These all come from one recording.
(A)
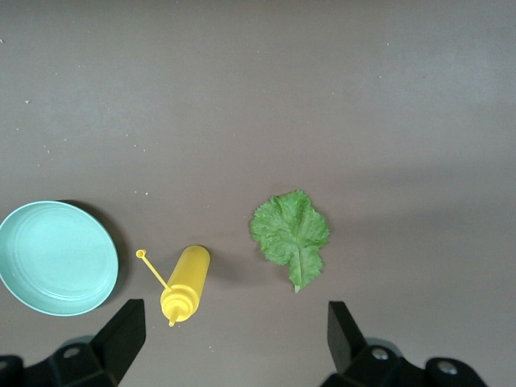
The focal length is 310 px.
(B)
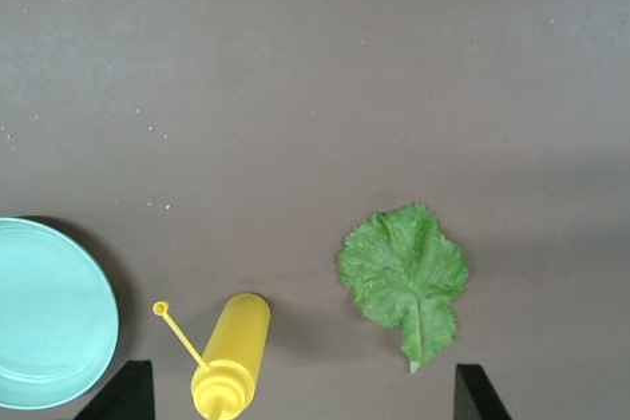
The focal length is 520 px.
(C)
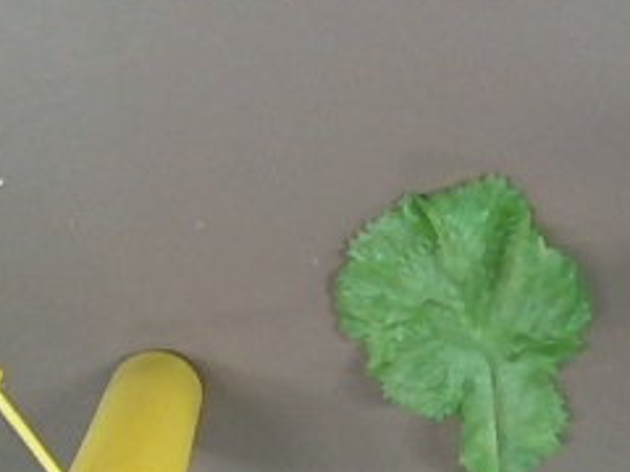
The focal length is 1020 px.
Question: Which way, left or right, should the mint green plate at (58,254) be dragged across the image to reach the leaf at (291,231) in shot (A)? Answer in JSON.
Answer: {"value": "right"}

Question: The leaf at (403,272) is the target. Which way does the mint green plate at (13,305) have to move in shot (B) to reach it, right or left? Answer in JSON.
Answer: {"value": "right"}

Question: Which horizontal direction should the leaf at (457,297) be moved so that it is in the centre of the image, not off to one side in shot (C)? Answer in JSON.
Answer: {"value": "left"}

